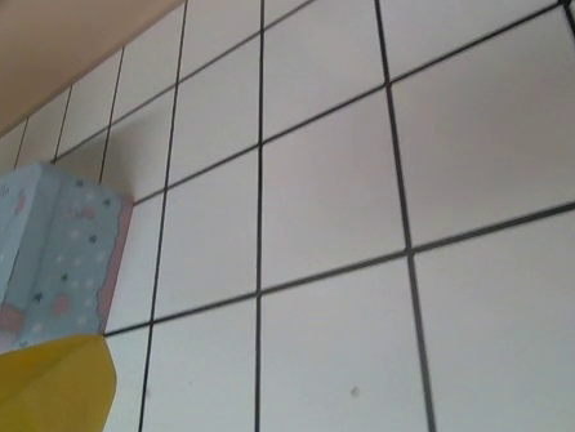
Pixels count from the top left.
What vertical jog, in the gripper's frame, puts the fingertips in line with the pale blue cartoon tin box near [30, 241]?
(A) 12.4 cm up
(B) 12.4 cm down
B
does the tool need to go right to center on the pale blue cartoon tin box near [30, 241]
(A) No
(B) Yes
A
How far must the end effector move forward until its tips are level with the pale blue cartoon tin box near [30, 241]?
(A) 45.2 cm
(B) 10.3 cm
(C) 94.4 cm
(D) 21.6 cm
D
